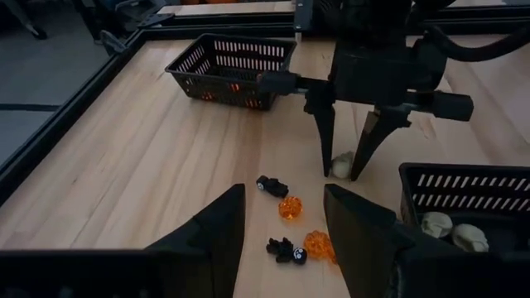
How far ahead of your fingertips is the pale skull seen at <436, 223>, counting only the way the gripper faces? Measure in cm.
9.2 centimetres

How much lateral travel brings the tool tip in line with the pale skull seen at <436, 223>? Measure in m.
right 0.131 metres

